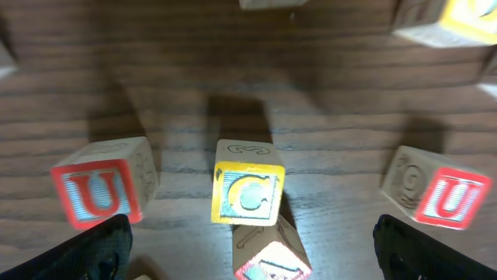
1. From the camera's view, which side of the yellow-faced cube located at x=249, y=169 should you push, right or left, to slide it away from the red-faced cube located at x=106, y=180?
Left.
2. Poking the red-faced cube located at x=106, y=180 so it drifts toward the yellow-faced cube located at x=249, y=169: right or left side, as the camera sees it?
Left.
